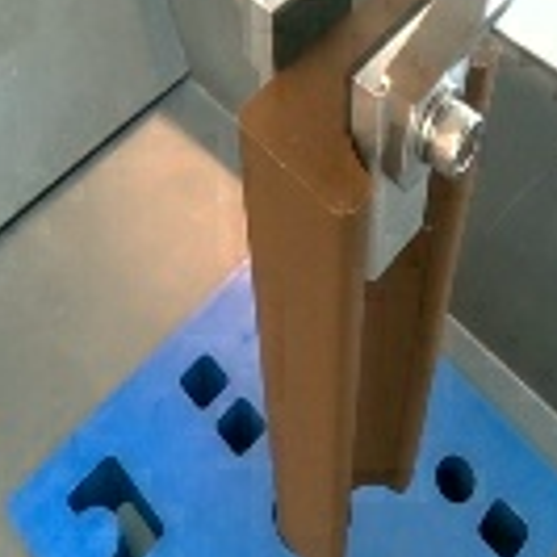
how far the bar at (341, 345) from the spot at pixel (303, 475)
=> Around 5.8 centimeters.
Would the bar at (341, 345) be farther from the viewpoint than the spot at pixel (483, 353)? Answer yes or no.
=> No.
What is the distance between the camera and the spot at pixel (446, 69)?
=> Around 10.7 centimeters.
